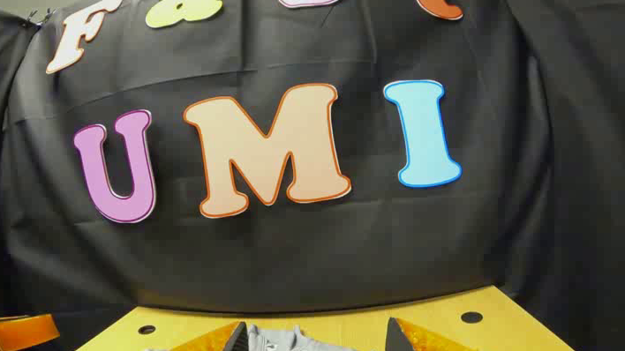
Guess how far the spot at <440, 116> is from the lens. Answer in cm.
Roughly 67.4 cm.
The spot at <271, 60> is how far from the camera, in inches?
It's 25.6 in away.
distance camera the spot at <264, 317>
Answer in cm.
The spot at <264, 317> sits about 64.7 cm away.
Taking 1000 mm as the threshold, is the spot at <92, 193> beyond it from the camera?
nope
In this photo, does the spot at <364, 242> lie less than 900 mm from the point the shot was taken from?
yep
